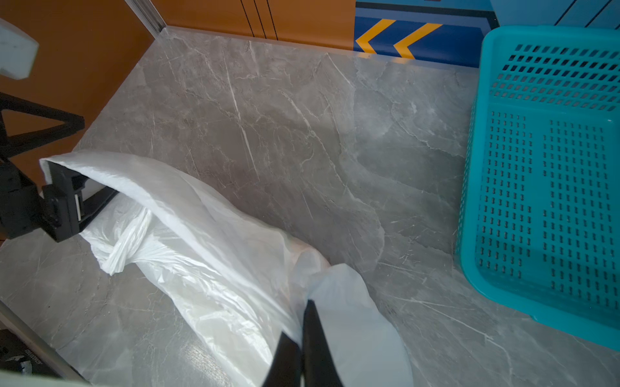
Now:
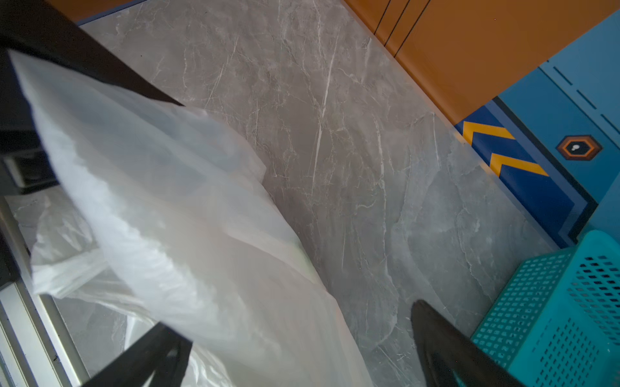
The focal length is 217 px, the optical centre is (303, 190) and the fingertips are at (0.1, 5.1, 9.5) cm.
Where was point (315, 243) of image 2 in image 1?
[280, 214]
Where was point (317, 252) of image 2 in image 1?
[286, 221]
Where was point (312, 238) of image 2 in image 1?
[276, 213]
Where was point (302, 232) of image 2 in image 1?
[266, 214]
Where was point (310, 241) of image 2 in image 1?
[276, 216]
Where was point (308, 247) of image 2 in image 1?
[276, 222]
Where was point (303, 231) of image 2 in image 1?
[266, 213]
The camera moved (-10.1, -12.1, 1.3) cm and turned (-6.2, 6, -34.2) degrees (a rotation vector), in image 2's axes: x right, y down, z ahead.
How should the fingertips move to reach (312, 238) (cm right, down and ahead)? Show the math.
Same point in image 1: (276, 213)
Lens distortion: small
Corrected for the turn = (276, 213) rotated by (6.2, -6, 34.2) degrees = (252, 165)
Parallax in y = 165 - 238 = -73 px
Pixels from centre = 165 - 190 = -25 px
Depth = (focal length × move down - pixels from centre × move ahead) / parallax = (217 × (-12.1) - (-25) × 1.3) / (-73) = (-2625.7 - (-32.5)) / (-73) = -2593.2 / (-73) = 35.5 cm
Right of the camera ≈ 1.4 cm
Down from the camera ≈ 7.5 cm
From the fingertips = (right, down, depth) - fingertips = (1.4, 7.5, 35.5) - (0.1, 5.1, 9.5) = (1.3, 2.4, 26.0) cm
Between the fingers? no
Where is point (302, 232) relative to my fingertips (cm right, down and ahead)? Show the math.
Same point in image 1: (266, 214)
Lens distortion: small
Corrected for the turn = (266, 214) rotated by (6.2, -6, 34.2) degrees = (243, 160)
Parallax in y = 160 - 232 = -72 px
Pixels from centre = 160 - 190 = -30 px
Depth = (focal length × move down - pixels from centre × move ahead) / parallax = (217 × (-12.1) - (-30) × 1.3) / (-72) = (-2625.7 - (-39)) / (-72) = -2586.7 / (-72) = 35.9 cm
Right of the camera ≈ -0.2 cm
Down from the camera ≈ 6.6 cm
From the fingertips = (right, down, depth) - fingertips = (-0.2, 6.6, 35.9) - (0.1, 5.1, 9.5) = (-0.3, 1.5, 26.4) cm
Between the fingers? no
